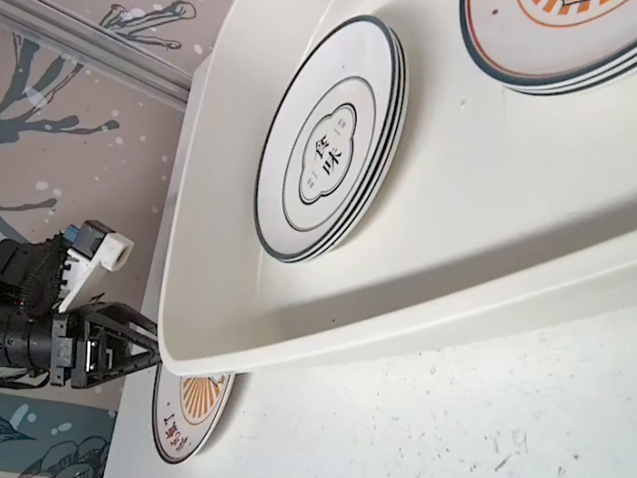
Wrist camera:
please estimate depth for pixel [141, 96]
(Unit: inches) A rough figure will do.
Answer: 38
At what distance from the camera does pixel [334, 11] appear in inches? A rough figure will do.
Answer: 21
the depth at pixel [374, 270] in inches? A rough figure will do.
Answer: 16
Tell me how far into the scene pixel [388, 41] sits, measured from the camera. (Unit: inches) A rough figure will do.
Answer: 17
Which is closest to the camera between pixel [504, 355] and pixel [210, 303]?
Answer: pixel [504, 355]
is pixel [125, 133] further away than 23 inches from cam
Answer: Yes.
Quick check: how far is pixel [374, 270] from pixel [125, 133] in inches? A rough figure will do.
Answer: 25
